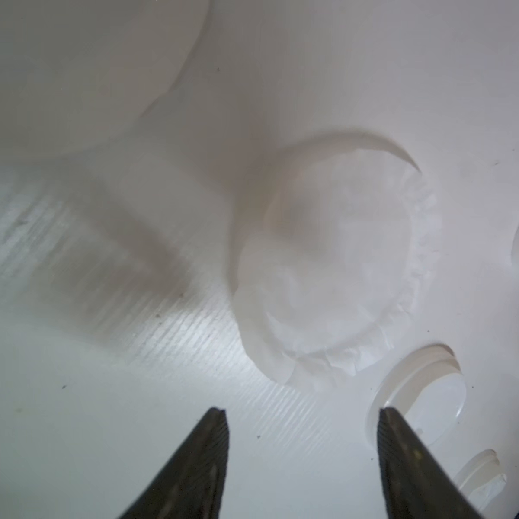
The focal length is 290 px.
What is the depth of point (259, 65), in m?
0.102
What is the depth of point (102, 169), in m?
0.092
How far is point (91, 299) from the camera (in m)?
0.104
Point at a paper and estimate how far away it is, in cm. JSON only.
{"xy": [333, 274], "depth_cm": 14.7}
